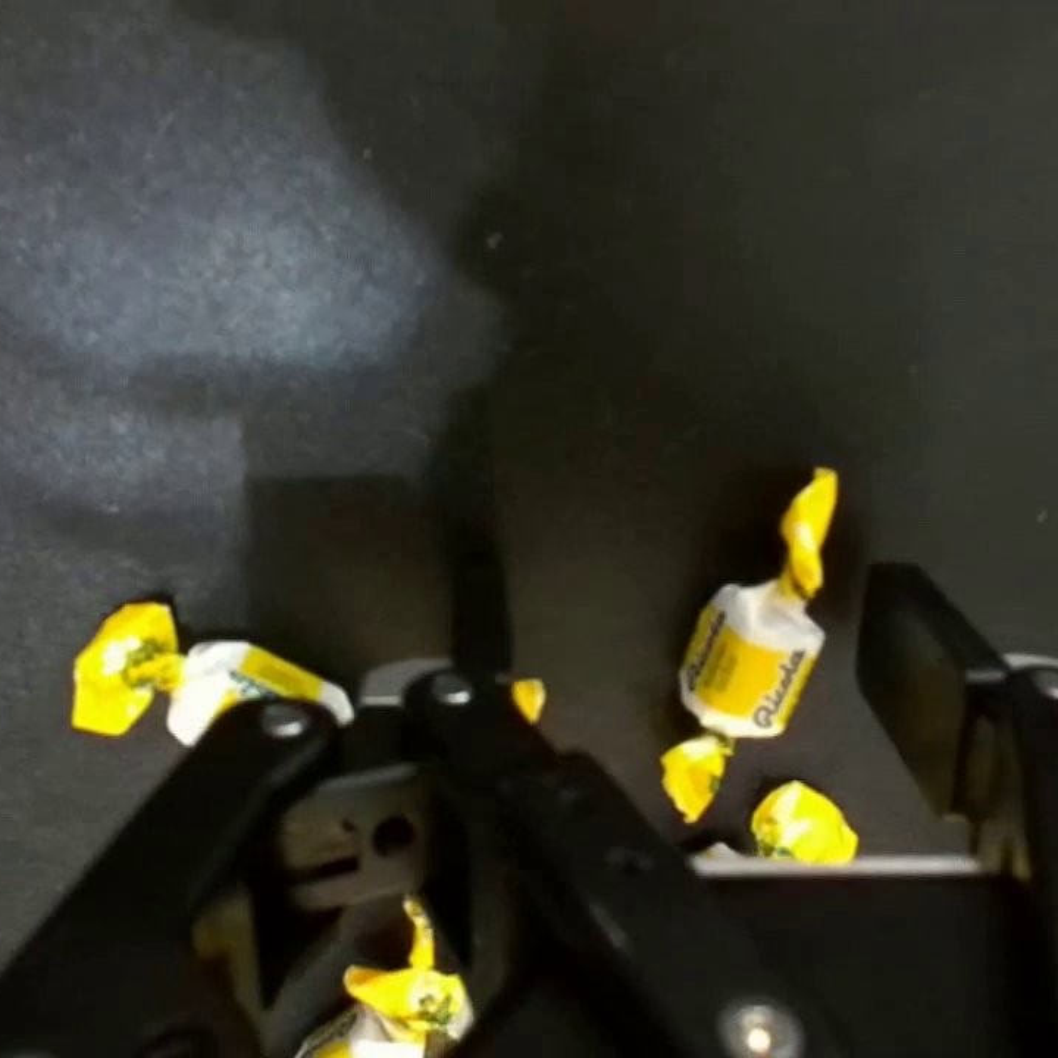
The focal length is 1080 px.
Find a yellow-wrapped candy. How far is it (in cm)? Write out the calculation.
Location: (798, 825)
Opposite edges: (753, 815), (849, 828)
Apparent span = √((849 - 753)² + (828 - 815)²) = 97 px
Actual span ≈ 1.8 cm
Distance = focal length × actual span / apparent span = 1080 × 1.8 / 97 = 20.0 cm
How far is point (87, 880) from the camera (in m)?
0.092
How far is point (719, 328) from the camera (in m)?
0.159
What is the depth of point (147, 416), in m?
0.155
